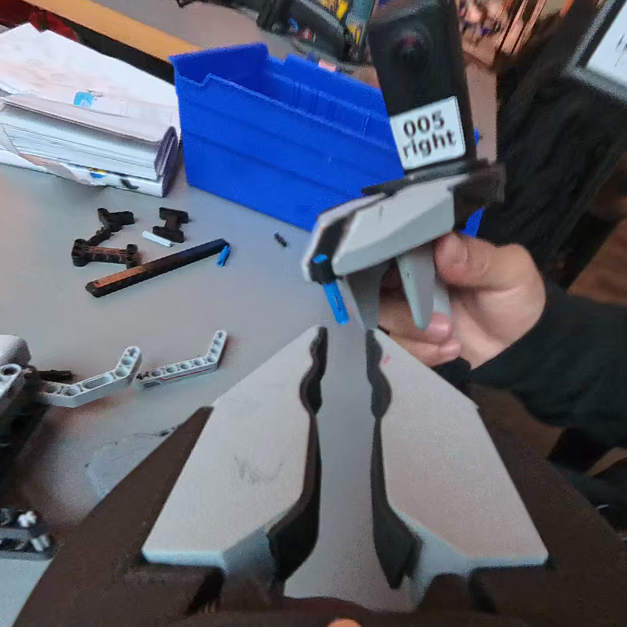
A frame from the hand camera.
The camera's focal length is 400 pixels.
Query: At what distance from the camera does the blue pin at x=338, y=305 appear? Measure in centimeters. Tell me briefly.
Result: I'd say 14.3 centimetres.
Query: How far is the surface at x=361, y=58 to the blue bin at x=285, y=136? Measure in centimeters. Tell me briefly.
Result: Roughly 53.8 centimetres.
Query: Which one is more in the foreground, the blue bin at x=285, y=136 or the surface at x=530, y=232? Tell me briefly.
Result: The blue bin at x=285, y=136, it seems.
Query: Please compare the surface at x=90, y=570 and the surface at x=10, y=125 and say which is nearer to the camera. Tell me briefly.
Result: The surface at x=90, y=570 is closer.
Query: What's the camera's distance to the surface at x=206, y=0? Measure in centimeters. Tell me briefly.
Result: The depth is 83.5 centimetres.
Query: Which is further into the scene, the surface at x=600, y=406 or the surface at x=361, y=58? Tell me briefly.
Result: The surface at x=361, y=58 is the more distant one.
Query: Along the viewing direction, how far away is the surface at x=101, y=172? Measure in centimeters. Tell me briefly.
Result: 38.4 centimetres, roughly.
